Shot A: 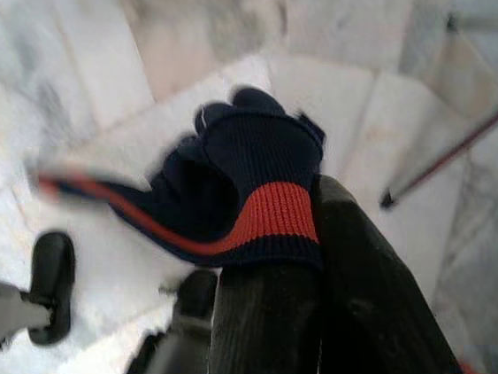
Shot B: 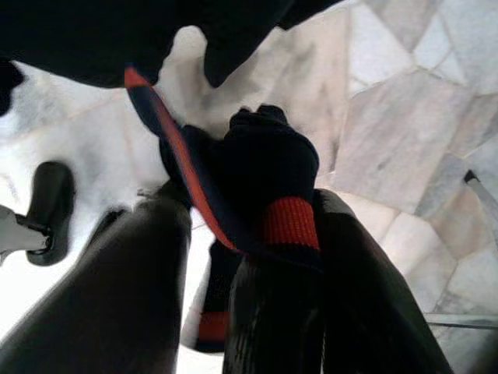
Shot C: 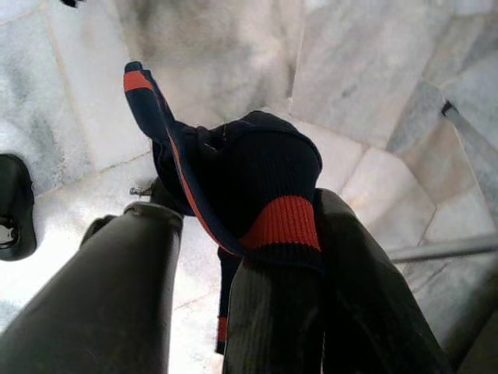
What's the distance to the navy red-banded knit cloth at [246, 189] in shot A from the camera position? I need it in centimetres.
The camera is 7.1 cm from the navy red-banded knit cloth at [246, 189] in shot A.

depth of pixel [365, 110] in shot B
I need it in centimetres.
Around 68.4 cm.

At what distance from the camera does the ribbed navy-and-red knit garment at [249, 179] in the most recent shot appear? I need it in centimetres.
Roughly 7.7 cm from the viewpoint.

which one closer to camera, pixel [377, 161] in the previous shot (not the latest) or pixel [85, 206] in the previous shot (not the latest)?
Pixel [85, 206] in the previous shot (not the latest) is nearer the lens.

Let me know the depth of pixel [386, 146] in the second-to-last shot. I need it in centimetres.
Pixel [386, 146] in the second-to-last shot sits about 71.1 cm away.

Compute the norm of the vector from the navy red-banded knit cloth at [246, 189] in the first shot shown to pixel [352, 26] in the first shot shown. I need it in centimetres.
They're about 76.9 cm apart.

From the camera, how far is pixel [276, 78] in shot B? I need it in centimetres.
About 62.8 cm from the camera.

